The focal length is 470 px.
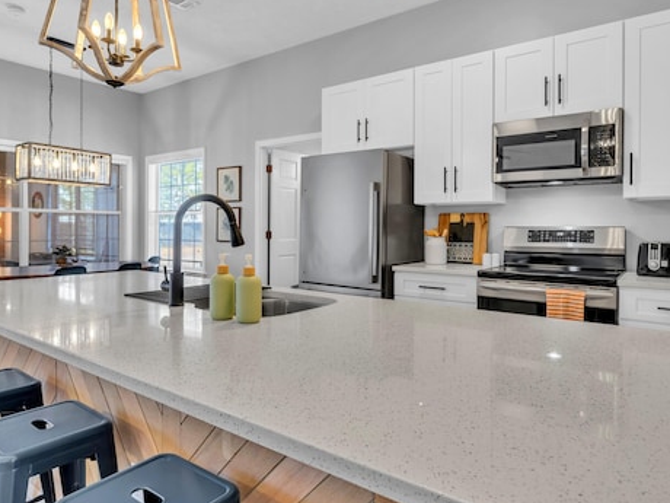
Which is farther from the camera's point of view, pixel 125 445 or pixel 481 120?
pixel 481 120

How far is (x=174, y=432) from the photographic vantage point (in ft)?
4.32

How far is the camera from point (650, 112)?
262 centimetres

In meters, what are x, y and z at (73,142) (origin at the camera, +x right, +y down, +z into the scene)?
(-3.23, -1.36, 5.87)

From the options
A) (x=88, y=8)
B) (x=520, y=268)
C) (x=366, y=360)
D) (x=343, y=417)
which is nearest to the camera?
(x=343, y=417)

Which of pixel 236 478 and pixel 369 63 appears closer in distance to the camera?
pixel 236 478

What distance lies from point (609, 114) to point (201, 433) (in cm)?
277

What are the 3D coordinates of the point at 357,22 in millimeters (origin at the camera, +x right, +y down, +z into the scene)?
(208, -2081, 4218)

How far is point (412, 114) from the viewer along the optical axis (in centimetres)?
354

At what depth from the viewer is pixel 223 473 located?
1177 mm

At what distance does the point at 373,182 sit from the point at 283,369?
8.47ft

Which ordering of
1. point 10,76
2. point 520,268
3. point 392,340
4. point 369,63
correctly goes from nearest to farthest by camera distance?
point 392,340, point 520,268, point 369,63, point 10,76

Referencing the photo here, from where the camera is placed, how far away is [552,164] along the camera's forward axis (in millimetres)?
2939

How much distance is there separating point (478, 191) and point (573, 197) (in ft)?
2.15

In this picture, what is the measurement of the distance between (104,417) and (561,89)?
2.99 metres

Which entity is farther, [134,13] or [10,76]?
[10,76]

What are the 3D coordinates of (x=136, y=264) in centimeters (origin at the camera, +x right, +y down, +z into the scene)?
(-223, 14, 537)

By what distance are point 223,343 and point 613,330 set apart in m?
1.14

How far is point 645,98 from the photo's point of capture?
2.63 meters

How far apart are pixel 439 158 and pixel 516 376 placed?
2.68 m

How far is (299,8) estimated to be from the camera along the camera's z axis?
3.98 meters

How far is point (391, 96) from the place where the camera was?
3.65 meters

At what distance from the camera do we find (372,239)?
3457 millimetres
